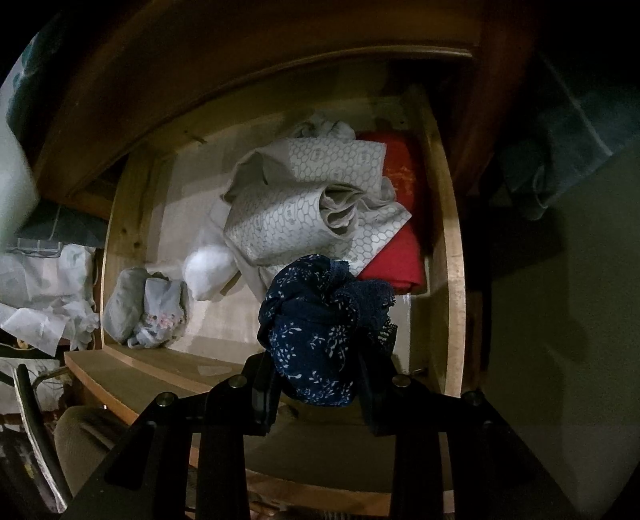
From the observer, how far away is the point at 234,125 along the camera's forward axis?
26.2 cm

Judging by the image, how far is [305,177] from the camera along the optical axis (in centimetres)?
13.8

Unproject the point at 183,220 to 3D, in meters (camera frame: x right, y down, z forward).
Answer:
(-0.169, -0.064, 0.270)

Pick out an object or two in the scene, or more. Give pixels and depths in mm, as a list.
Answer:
- open wooden drawer (454, 260): 119 mm
- grey honeycomb-print roll (304, 208): 105 mm
- white roll (208, 268): 200 mm
- bunched navy floral underwear (316, 324): 94 mm

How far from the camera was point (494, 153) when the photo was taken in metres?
0.132

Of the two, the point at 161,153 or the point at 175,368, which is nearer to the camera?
the point at 175,368

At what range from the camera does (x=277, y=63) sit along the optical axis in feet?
0.268

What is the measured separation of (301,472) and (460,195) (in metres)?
0.247

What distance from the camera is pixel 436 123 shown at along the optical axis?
0.429 ft

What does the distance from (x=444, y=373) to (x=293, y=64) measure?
177mm

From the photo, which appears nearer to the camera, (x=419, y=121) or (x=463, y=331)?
(x=463, y=331)

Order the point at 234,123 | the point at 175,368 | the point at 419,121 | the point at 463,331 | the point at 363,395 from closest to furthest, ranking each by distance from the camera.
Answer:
the point at 363,395
the point at 463,331
the point at 419,121
the point at 175,368
the point at 234,123

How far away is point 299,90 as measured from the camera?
21.0 centimetres

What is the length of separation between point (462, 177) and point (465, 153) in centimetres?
3.6

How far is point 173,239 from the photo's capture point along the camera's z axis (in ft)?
0.888

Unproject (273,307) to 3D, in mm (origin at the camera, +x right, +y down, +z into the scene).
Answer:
(-19, 15, 101)

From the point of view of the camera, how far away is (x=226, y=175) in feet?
0.848

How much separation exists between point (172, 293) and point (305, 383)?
21.6cm
